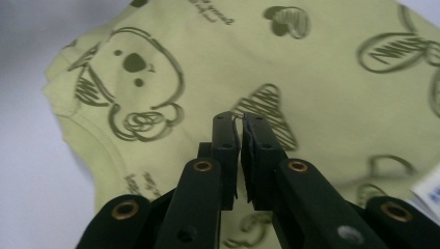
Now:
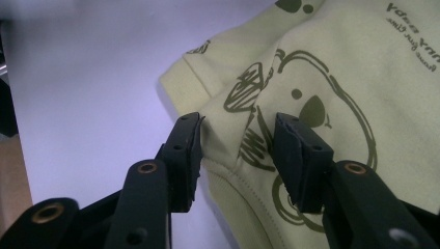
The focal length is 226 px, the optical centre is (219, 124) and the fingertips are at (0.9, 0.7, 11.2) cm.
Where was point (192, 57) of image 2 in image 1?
[66, 50]
